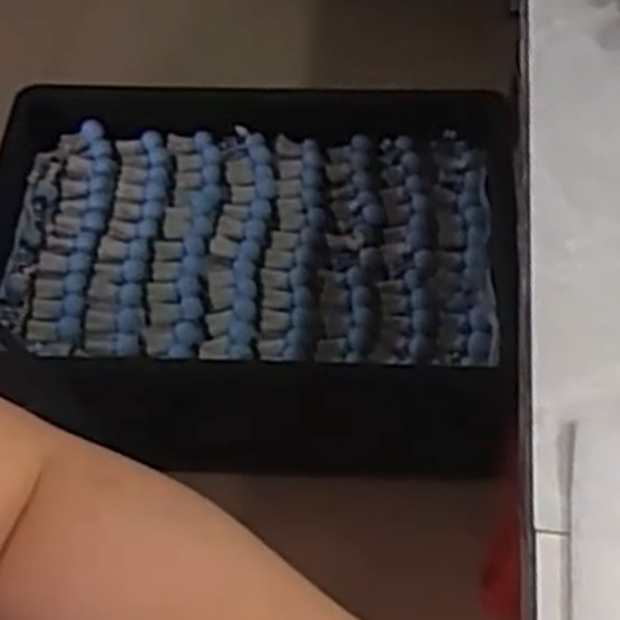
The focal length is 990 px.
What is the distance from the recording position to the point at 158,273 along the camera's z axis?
43.83 inches

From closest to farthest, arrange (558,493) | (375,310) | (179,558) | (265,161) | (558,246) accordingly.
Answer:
(179,558), (558,493), (558,246), (375,310), (265,161)

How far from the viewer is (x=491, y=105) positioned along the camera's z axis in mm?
1179

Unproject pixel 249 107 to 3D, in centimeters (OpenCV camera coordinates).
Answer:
(-7.3, -24.6, 121.6)

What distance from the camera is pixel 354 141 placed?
47.22 inches

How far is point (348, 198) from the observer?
1.168 meters

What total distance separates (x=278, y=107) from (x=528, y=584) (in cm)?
94.5

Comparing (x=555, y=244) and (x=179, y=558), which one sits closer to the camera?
(x=179, y=558)

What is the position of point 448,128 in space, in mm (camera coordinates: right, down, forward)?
(166, -217, 1195)

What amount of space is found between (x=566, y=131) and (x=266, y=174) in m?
0.781

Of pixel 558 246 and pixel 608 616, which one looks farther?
pixel 558 246

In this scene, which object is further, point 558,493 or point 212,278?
point 212,278

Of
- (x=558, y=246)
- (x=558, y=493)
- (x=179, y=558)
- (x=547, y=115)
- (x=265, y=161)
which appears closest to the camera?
(x=179, y=558)

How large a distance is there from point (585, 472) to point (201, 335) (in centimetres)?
76.2

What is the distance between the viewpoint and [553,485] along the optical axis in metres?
0.341

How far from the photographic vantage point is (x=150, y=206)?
1171mm

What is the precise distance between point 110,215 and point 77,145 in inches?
4.65

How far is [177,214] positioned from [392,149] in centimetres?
26.9

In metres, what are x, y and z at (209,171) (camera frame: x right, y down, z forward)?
(-0.122, -0.168, 1.211)

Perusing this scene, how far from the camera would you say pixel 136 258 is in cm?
112.8

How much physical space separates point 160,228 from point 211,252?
67 mm

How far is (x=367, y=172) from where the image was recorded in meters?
1.186

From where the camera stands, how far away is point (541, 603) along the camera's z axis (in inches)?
12.70
